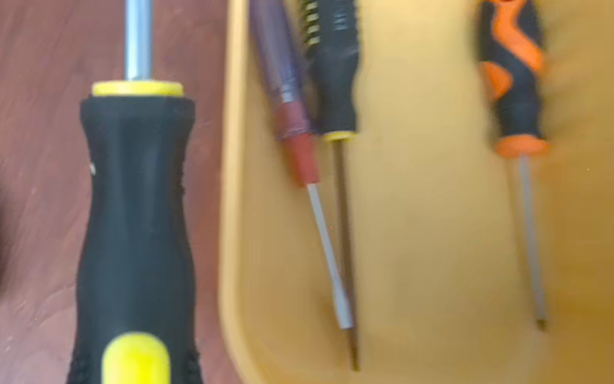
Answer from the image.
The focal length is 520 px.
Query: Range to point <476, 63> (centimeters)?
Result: About 30.2 cm.
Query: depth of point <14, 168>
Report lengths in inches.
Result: About 9.3 in.
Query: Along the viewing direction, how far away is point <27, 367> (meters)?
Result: About 0.224 m.
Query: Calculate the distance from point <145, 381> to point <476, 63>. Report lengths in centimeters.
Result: About 26.6 cm.
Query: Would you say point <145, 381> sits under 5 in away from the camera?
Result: Yes.
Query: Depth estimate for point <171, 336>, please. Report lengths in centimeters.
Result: About 7.6 cm.
